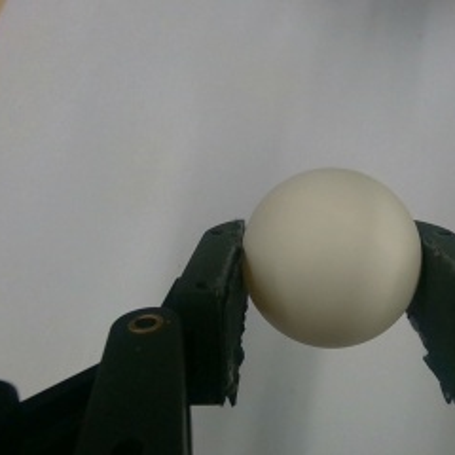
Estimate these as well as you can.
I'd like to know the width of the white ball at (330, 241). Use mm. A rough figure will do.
37
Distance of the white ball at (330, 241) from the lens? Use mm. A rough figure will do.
81
